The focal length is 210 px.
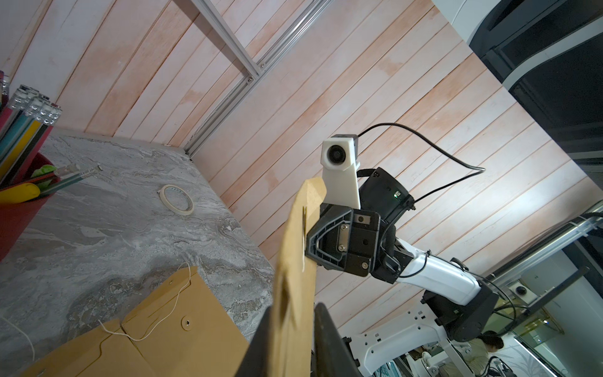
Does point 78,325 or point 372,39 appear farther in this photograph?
point 372,39

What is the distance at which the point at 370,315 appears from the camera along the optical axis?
79.0cm

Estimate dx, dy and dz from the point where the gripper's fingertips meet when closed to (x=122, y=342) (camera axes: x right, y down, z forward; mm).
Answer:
(-234, 138, 189)

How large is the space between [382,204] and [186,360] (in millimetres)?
379

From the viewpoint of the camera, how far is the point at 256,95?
770 millimetres

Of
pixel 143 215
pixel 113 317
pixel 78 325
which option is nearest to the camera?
pixel 78 325

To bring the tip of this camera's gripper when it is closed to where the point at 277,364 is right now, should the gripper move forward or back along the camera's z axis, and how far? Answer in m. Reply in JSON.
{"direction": "back", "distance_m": 0.025}

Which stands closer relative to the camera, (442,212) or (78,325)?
(78,325)

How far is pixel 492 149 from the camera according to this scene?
67.3 centimetres

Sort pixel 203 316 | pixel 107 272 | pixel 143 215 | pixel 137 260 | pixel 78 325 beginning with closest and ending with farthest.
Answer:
pixel 78 325
pixel 107 272
pixel 137 260
pixel 203 316
pixel 143 215

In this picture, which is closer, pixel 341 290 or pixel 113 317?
pixel 113 317

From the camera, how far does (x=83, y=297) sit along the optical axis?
0.946 feet

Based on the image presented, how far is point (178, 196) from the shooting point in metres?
0.579

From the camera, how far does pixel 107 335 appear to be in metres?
0.276

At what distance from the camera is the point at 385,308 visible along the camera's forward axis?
778 millimetres

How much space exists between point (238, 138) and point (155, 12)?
40.7cm

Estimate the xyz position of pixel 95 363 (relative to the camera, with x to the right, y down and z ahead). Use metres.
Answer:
(-0.241, 0.191, 0.252)

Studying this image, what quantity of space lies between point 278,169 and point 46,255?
1.964ft

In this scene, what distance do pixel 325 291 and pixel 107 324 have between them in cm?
66.4

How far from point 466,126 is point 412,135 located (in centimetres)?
16.1

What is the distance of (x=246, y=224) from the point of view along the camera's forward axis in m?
0.828

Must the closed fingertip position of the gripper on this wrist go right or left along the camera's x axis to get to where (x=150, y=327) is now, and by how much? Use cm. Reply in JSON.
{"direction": "left", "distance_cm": 22.1}

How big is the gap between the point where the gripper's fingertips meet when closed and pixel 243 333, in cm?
45.0

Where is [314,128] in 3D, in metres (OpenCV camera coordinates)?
(0.067, -0.215, 0.759)

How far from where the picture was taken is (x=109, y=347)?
0.270 meters

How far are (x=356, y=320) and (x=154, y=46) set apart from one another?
98.6 centimetres

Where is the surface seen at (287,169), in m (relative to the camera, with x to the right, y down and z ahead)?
(-0.033, -0.082, 0.790)
